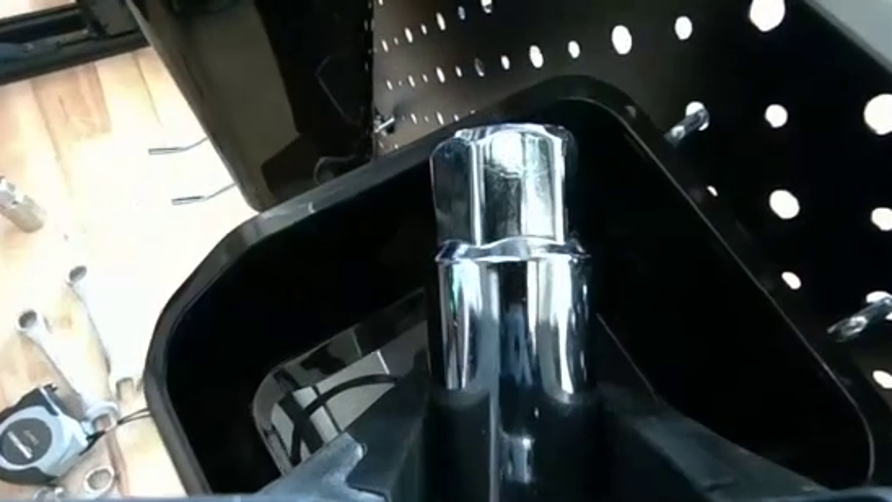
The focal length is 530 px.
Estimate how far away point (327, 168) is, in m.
0.240
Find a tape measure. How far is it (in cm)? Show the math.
Location: (34, 439)
Opposite edges: (4, 409), (60, 477)
Span in pixels = √((60 − 4)² + (477 − 409)²) = 88 px
Actual span ≈ 7.0 cm
Depth = focal length × actual span ÷ span in pixels = 530 × 7.0 ÷ 88 = 42.2 cm
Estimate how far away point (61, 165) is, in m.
0.539
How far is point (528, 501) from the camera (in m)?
0.080
